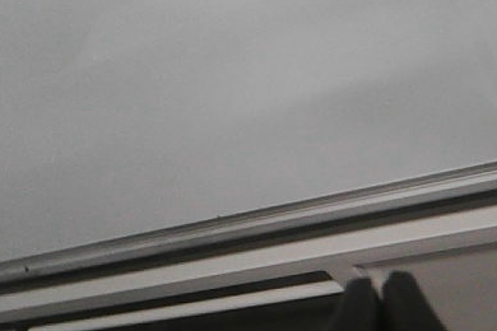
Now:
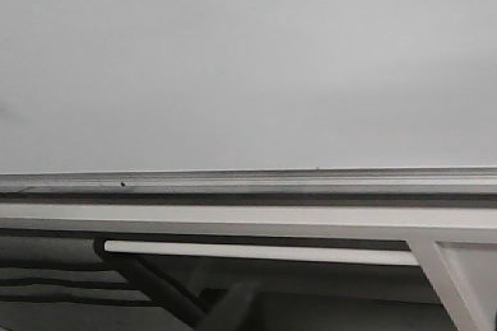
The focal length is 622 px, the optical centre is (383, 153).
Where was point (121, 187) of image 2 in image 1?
[26, 272]
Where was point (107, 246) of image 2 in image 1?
out of view
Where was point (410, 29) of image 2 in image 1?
[266, 67]
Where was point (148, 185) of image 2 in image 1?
[51, 264]
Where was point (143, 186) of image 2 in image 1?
[46, 267]
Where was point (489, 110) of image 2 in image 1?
[365, 130]
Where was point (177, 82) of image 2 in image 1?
[51, 156]
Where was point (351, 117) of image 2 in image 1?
[235, 161]
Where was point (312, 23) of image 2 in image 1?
[169, 77]
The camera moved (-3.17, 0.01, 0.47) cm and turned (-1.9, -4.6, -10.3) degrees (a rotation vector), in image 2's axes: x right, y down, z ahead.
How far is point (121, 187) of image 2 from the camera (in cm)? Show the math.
In image 1: (26, 272)
Lens distortion: small
Corrected for the turn = (26, 272) rotated by (1.9, 4.6, 10.3) degrees = (78, 188)
Shift in x = 78 - 121 = -43 px
Pixels from centre = 78 - 383 = -305 px
Depth = (focal length · move right - pixels from centre · move ahead) / shift = (622 · (-3.17) - (-305) · 0.47) / (-43) = (-1971.74 - (-143.35)) / (-43) = -1828.39 / (-43) = 42.5 cm
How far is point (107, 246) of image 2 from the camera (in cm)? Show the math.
In image 1: out of view, so can't triangulate
Estimated depth ≈ 54.5 cm
